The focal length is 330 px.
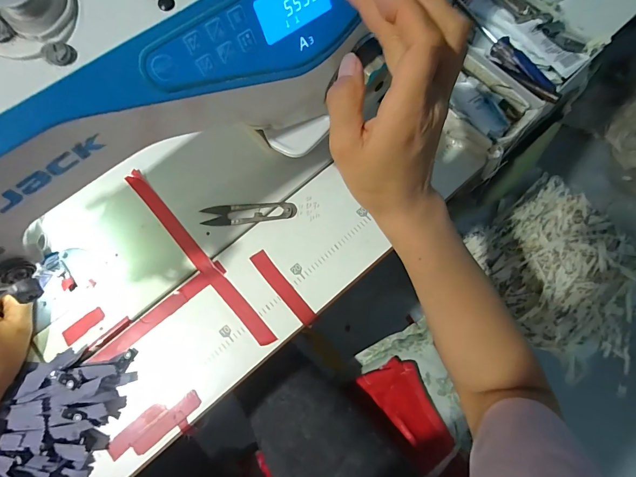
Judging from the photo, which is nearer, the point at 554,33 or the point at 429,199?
the point at 429,199

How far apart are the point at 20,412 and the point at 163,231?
219 mm

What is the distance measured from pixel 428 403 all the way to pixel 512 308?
285 mm

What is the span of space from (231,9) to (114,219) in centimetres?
29.0

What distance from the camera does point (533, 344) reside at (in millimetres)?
715

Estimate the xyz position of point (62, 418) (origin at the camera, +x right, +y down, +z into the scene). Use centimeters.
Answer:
(-24.5, 17.3, 31.8)

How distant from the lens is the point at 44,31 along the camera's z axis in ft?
0.554

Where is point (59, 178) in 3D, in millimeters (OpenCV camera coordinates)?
(-167, -39, 214)

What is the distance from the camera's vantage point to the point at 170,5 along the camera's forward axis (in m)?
0.180

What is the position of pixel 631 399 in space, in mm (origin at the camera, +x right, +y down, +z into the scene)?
(1149, 588, 1211)

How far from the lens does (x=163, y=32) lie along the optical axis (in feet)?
0.591

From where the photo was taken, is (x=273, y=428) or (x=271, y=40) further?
(x=273, y=428)

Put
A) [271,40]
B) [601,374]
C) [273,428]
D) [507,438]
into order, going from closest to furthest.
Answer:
[271,40] → [507,438] → [273,428] → [601,374]

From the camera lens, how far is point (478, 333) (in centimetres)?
28.6

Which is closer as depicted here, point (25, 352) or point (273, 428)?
point (25, 352)

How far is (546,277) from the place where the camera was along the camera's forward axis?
626 mm

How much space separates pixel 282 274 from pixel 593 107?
1453 mm

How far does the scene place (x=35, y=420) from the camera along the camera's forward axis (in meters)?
0.322

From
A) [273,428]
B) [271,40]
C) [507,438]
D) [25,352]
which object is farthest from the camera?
[273,428]

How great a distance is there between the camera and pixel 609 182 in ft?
3.962

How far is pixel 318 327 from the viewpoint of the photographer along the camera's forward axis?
104.0cm

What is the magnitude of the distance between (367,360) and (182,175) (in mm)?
453

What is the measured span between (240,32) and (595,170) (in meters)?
1.499
